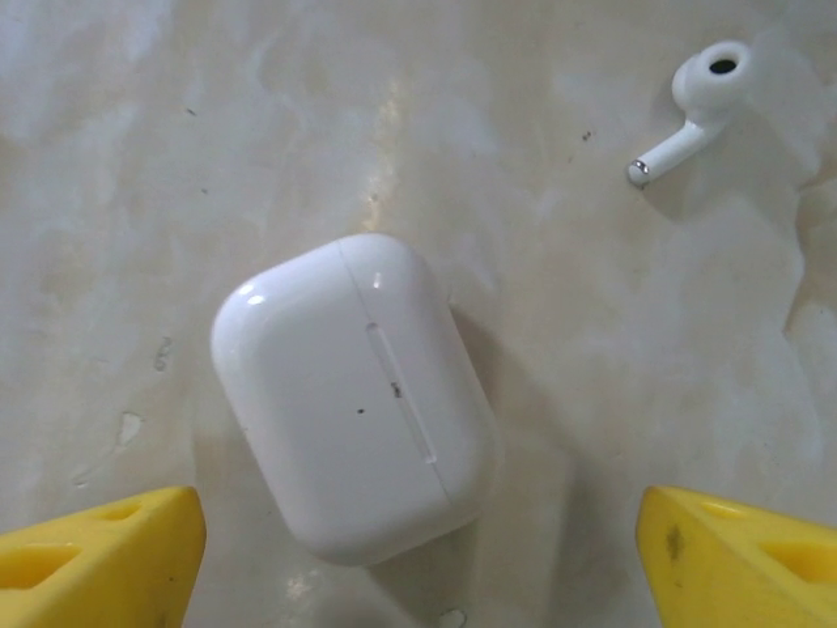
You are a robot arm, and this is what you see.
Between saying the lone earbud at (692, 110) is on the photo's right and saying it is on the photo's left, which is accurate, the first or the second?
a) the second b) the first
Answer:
b
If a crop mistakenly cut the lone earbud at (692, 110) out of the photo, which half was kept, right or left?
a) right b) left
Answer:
b
